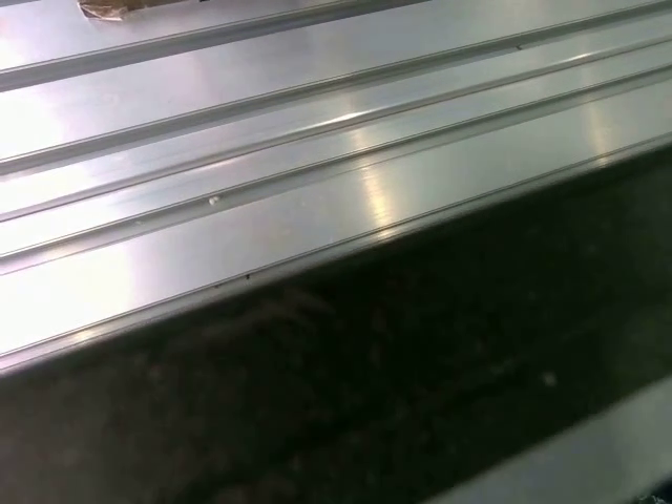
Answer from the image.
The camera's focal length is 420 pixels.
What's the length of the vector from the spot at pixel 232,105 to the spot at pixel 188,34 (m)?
It's about 0.041 m.
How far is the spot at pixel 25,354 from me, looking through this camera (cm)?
Its depth is about 16.8 cm.
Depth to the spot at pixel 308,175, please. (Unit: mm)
200 mm.
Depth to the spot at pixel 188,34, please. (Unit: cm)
That's 19.8 cm.
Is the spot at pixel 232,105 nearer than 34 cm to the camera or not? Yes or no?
Yes
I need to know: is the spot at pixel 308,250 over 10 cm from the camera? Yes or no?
Yes
